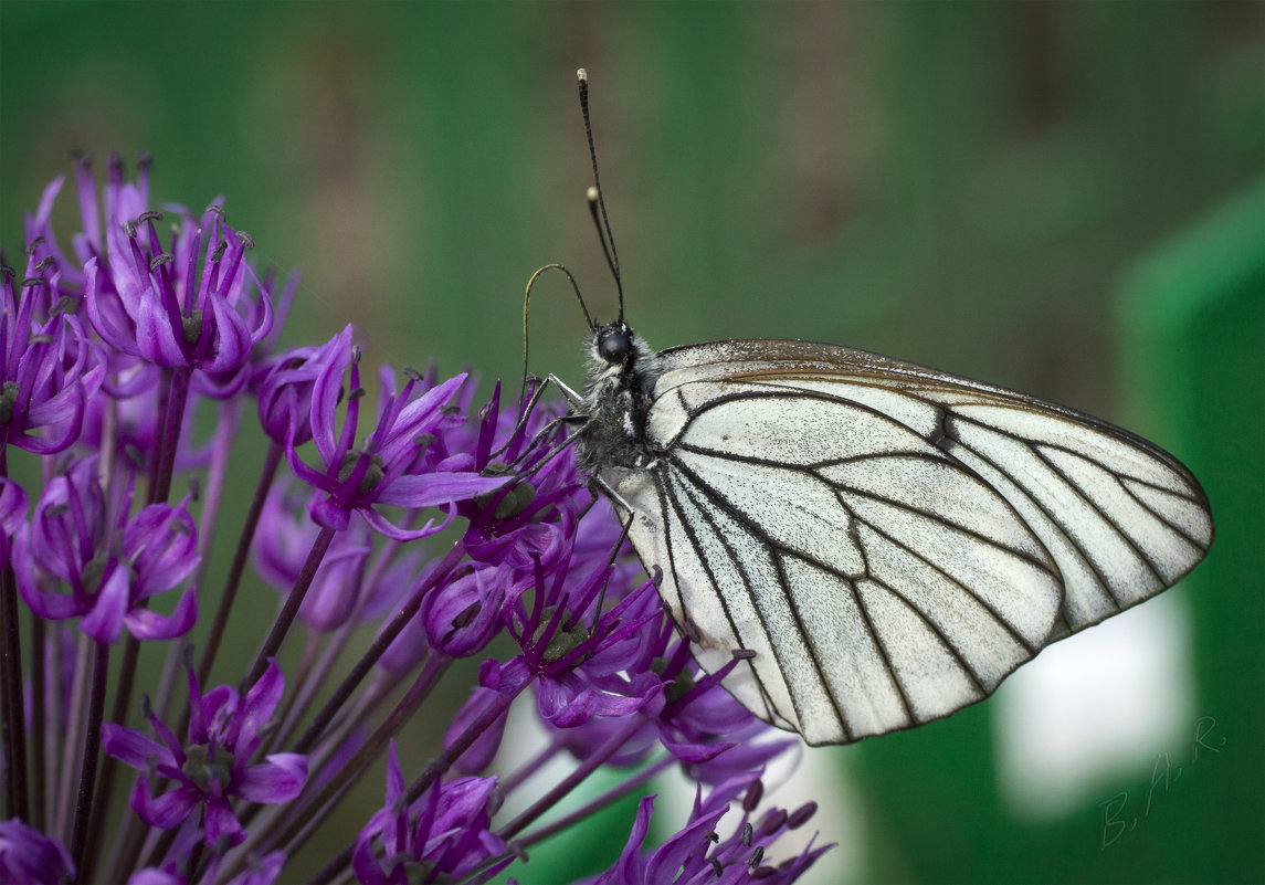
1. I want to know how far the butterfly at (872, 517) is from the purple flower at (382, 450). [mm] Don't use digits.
Thirty-one millimetres.
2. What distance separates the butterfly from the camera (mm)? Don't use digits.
One hundred eight millimetres.
